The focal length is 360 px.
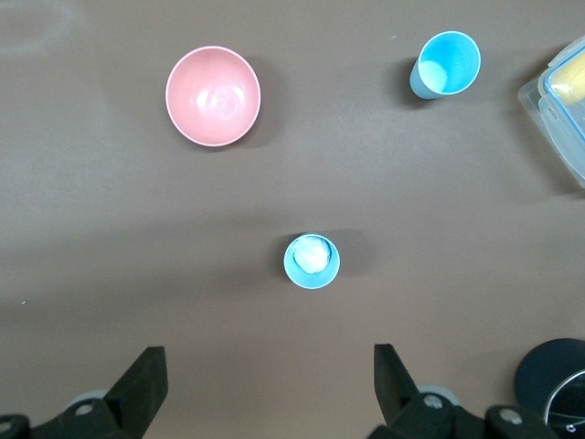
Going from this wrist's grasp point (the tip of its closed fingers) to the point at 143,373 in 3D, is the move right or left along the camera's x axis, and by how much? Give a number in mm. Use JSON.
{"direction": "left", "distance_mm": 44}

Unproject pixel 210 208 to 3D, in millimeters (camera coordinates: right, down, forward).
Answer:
(-134, -19, 564)

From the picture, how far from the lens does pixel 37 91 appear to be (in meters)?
0.55

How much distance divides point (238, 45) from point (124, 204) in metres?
0.31

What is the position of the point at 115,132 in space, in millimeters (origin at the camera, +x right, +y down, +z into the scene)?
(-283, -141, 556)

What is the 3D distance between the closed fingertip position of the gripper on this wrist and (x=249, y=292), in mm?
425

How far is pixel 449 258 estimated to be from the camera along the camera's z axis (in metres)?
0.55

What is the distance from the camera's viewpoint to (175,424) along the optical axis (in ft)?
2.04

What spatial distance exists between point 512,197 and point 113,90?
0.64 m

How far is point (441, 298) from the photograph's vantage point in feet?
1.85

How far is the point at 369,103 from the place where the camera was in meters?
0.53

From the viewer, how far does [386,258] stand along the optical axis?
56.0 centimetres

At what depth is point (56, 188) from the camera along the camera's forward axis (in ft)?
1.88

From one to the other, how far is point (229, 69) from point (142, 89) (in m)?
0.15

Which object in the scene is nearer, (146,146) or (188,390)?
(146,146)

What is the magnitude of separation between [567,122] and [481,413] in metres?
0.47

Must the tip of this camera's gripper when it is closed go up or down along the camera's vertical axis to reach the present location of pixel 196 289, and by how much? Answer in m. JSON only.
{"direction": "down", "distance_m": 0.054}

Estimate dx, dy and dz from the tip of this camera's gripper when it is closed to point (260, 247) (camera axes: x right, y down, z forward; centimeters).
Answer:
(-4.3, -1.7, 40.5)

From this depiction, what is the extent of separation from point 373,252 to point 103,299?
0.46m

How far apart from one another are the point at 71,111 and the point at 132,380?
1.887ft

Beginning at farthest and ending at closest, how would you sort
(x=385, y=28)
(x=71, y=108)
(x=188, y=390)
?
(x=188, y=390) → (x=71, y=108) → (x=385, y=28)

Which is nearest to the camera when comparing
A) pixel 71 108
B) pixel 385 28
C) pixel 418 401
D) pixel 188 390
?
pixel 418 401

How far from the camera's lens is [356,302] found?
573 mm

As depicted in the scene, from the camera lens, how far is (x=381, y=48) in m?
0.52

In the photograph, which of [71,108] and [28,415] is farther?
[28,415]

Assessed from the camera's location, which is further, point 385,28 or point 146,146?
point 146,146

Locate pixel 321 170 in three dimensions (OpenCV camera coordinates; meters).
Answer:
(0.041, -0.078, 0.546)
